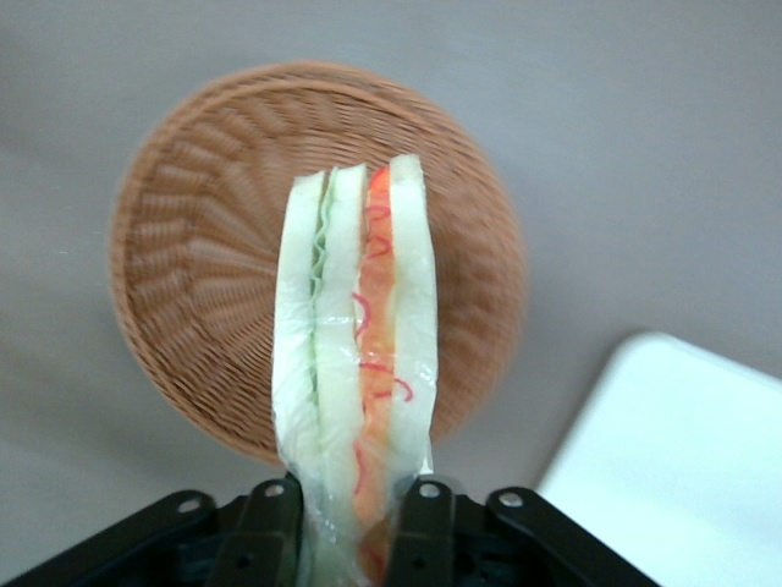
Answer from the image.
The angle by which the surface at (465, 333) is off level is 53°.
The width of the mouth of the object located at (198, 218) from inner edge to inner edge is 267 millimetres.
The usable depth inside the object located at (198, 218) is 47 millimetres.
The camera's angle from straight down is 15°.
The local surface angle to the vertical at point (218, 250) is 87°.
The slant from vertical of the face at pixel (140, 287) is 30°.
